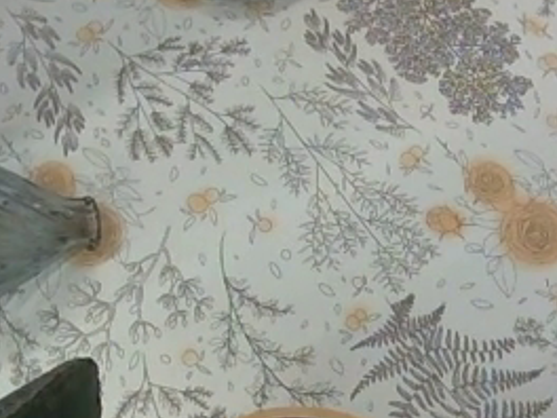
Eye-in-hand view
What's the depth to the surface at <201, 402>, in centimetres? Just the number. 45.4
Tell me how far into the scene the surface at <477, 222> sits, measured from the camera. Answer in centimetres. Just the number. 49.2
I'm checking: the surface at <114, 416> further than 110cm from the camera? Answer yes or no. No
